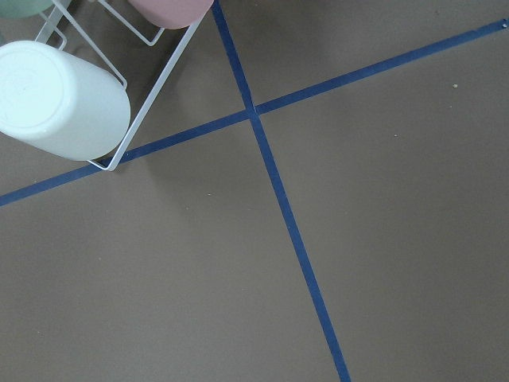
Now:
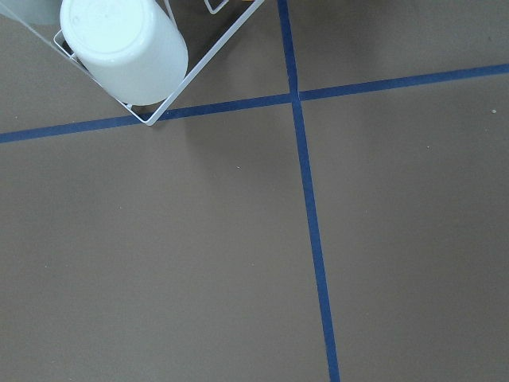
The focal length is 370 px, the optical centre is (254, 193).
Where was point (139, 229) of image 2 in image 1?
[123, 276]
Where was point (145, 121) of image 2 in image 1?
[105, 167]
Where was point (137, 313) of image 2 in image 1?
[139, 361]
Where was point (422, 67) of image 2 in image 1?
[374, 55]
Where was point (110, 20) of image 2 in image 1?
[30, 90]
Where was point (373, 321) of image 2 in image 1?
[375, 321]
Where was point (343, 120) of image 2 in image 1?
[305, 125]
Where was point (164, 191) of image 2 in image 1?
[139, 233]
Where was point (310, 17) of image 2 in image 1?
[251, 27]
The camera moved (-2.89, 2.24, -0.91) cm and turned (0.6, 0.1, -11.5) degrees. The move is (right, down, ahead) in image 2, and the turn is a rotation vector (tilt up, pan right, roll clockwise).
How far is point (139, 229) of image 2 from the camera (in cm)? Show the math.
Same point in image 1: (123, 276)
Lens distortion: small
With the camera's turn undone = (123, 276) rotated by (-0.6, -0.1, 11.5) degrees = (108, 252)
Shift in x = 108 - 139 = -31 px
Pixels from centre = 108 - 254 = -146 px
Depth = (focal length * move right - pixels from centre * move ahead) / shift = (370 * (-2.89) - (-146) * (-0.91)) / (-31) = (-1069.3 - 132.86) / (-31) = -1202.16 / (-31) = 38.8 cm
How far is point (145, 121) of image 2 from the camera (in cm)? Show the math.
Same point in image 1: (105, 167)
Lens distortion: small
With the camera's turn undone = (105, 167) rotated by (-0.6, -0.1, 11.5) degrees = (112, 142)
Shift in x = 112 - 145 = -33 px
Pixels from centre = 112 - 254 = -142 px
Depth = (focal length * move right - pixels from centre * move ahead) / shift = (370 * (-2.89) - (-142) * (-0.91)) / (-33) = (-1069.3 - 129.22) / (-33) = -1198.52 / (-33) = 36.3 cm
